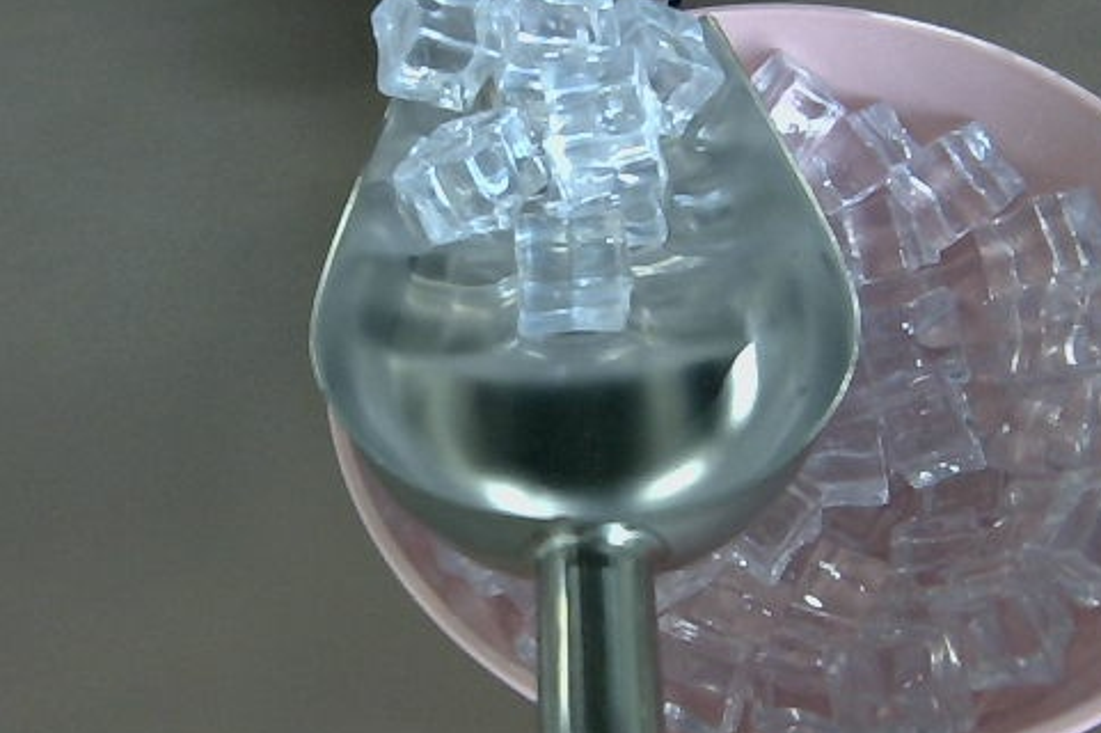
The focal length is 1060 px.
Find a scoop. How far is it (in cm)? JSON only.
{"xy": [584, 461], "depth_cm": 15.2}
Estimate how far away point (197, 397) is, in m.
0.338
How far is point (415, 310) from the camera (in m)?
0.166
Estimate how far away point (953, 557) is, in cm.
23.6
